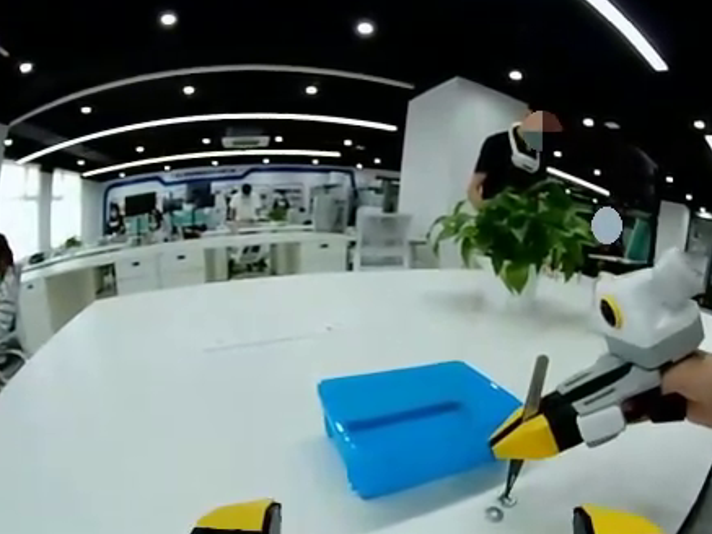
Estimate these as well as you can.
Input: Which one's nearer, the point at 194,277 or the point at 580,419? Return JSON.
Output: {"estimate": "point at 580,419"}
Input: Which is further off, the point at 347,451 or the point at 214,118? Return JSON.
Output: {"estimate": "point at 214,118"}
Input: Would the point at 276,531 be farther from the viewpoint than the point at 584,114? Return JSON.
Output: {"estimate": false}
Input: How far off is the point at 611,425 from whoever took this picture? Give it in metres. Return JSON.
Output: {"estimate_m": 0.156}
